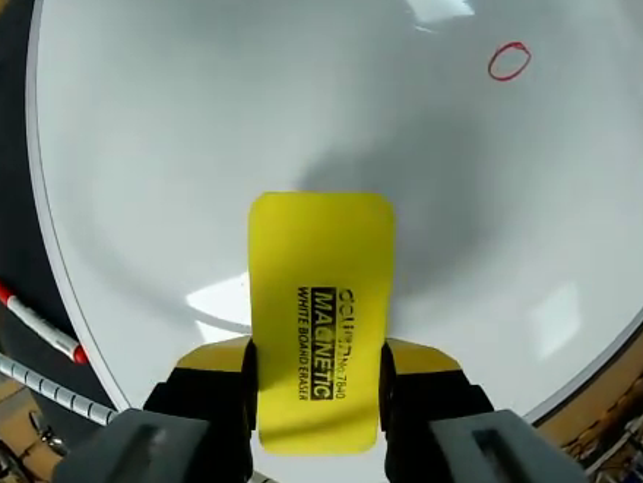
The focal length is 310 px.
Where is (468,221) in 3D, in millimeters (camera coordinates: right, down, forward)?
(83, -10, 161)

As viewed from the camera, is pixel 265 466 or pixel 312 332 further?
pixel 265 466

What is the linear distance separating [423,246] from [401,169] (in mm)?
44

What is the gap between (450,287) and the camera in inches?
6.47

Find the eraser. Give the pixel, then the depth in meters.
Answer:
[322, 306], 0.095 meters

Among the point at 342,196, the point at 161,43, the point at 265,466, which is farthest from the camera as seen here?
the point at 265,466

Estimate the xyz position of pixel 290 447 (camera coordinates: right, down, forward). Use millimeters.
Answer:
(-11, 78, 97)

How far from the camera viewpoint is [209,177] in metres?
0.16

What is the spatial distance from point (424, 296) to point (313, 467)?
0.15m

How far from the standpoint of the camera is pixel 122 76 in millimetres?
154

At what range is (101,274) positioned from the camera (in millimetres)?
165

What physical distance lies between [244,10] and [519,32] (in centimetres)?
19.3

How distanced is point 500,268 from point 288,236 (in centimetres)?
13.8

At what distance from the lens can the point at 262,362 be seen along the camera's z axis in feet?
0.32

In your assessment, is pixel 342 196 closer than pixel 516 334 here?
Yes

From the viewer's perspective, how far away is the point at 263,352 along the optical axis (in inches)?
3.78

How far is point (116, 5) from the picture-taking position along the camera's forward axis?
147 mm

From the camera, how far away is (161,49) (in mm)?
152
